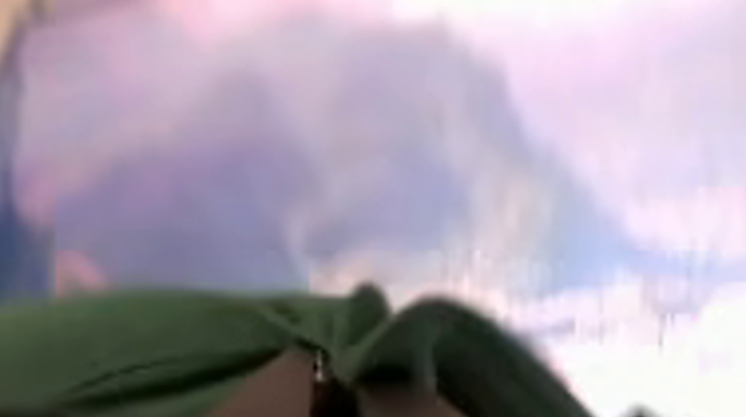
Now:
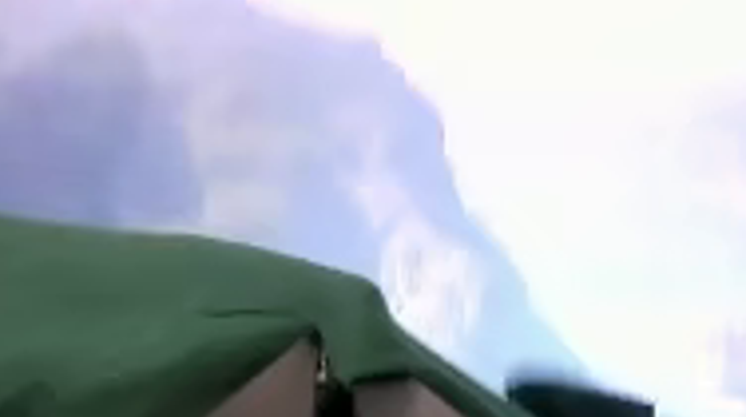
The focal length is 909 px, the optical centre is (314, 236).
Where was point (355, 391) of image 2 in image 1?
on the gripper
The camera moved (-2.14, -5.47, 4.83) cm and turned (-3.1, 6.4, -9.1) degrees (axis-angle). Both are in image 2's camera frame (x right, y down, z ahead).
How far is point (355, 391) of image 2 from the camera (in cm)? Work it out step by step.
Same point in image 1: it moves with the camera, so can't triangulate
Depth ≈ 14.2 cm
